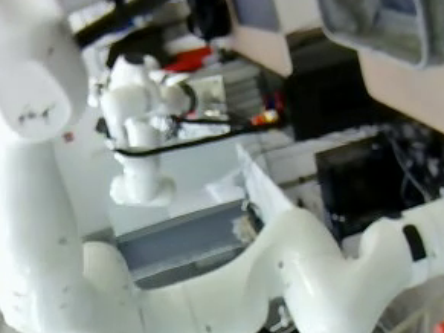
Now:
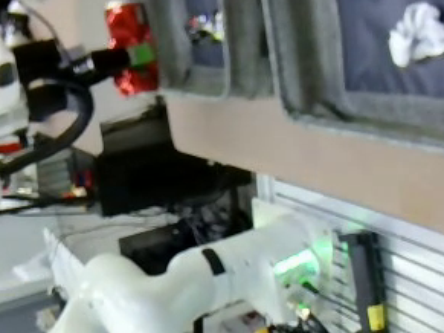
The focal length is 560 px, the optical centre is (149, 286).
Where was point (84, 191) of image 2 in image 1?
[275, 114]
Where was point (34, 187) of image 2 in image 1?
[222, 108]
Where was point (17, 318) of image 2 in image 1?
[213, 224]
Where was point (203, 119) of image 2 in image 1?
[399, 74]
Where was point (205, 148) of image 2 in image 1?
[401, 102]
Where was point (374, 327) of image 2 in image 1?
out of view
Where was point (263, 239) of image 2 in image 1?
out of view
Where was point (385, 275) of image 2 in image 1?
out of view
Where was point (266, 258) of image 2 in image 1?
out of view
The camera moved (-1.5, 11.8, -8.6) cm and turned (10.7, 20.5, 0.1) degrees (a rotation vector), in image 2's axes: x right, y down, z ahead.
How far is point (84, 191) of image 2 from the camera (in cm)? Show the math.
Match in image 1: (275, 114)
Lens distortion: too large to triangulate
Depth by eye ≈ 206.3 cm
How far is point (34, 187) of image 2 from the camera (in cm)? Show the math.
Match in image 1: (222, 108)
Lens distortion: too large to triangulate
Depth by eye ≈ 225.7 cm
